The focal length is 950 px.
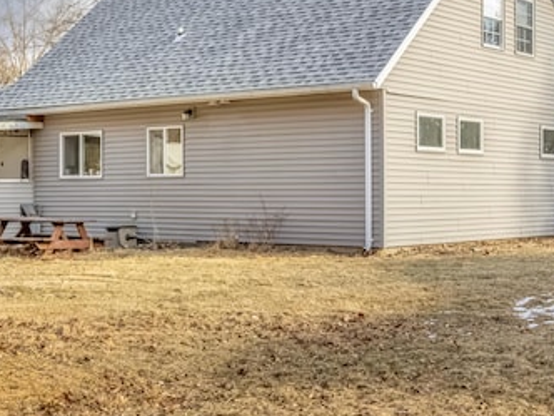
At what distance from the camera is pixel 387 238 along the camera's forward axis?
1594 centimetres

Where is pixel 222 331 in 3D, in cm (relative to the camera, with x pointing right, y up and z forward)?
(-47, -106, 822)

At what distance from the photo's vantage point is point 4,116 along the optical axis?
784 inches

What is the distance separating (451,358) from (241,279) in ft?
16.7

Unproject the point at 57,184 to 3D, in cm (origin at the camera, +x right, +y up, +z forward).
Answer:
(-469, 50, 2020)

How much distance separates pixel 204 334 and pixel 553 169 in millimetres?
14328

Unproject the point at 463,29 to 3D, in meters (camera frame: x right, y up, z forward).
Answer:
(3.50, 3.36, 17.83)

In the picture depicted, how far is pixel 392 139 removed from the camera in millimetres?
16013

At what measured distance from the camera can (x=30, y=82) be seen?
21327 millimetres

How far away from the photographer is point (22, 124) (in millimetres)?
19901

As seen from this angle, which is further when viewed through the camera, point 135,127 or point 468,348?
point 135,127

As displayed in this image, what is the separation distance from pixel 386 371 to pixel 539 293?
4396 millimetres

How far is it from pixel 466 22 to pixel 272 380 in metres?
12.8

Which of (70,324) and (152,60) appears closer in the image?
(70,324)

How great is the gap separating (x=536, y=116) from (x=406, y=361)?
1408 cm

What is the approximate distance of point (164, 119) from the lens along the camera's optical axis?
18.5 metres

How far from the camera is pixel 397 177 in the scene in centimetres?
1618

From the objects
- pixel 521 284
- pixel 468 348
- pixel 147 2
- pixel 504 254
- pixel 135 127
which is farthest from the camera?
pixel 147 2

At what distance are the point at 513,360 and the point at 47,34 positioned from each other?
121ft

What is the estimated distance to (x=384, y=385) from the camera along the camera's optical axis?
6365mm

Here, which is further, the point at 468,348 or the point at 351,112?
the point at 351,112

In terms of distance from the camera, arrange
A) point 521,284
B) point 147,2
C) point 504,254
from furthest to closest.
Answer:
point 147,2
point 504,254
point 521,284

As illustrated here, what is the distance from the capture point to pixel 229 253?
1604 cm
